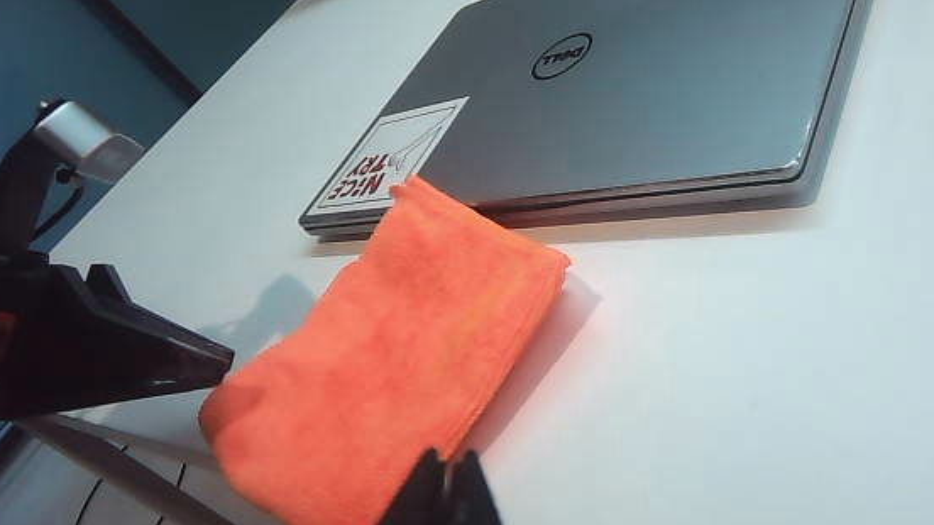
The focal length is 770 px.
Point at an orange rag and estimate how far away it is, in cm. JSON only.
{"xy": [386, 370], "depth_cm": 32.7}
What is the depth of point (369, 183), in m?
0.455
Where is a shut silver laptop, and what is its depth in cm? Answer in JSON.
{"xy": [667, 68], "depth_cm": 36.2}
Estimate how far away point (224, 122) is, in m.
0.810
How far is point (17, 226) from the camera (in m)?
0.320
